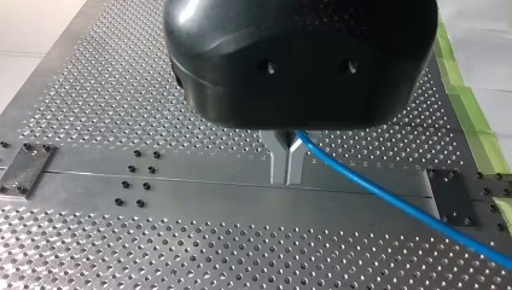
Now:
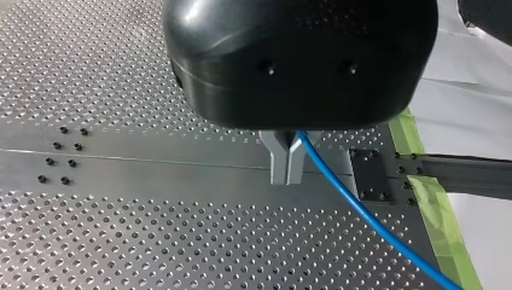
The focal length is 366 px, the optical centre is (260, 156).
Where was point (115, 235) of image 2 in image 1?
[189, 258]
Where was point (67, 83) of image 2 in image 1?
[138, 108]
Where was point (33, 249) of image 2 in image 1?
[112, 272]
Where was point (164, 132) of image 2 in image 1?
[232, 153]
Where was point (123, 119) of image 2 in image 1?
[193, 141]
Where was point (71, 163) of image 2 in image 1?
[146, 186]
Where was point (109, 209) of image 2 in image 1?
[183, 232]
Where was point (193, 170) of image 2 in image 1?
[263, 193]
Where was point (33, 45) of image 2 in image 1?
[106, 71]
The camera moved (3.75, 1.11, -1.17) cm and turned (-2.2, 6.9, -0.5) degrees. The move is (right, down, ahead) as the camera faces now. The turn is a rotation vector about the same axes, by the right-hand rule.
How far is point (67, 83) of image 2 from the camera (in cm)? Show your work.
Match in image 1: (138, 108)
Lens distortion: small
Without the rotation = (138, 108) rotated by (2.2, -6.9, 0.5) degrees = (86, 90)
Parallax in x = 86 - 67 = 19 px
Pixels from centre = 86 - 260 = -174 px
Depth = (focal length * move right - pixels from centre * move ahead) / parallax = (366 * 3.75 - (-174) * (-1.17)) / 19 = (1372.5 - 203.58) / 19 = 1168.92 / 19 = 61.5 cm
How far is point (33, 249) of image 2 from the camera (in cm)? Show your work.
Match in image 1: (112, 272)
Lens distortion: small
Without the rotation = (112, 272) rotated by (2.2, -6.9, 0.5) degrees = (59, 261)
Parallax in x = 59 - 33 = 26 px
Pixels from centre = 59 - 260 = -201 px
Depth = (focal length * move right - pixels from centre * move ahead) / parallax = (366 * 3.75 - (-201) * (-1.17)) / 26 = (1372.5 - 235.17) / 26 = 1137.33 / 26 = 43.7 cm
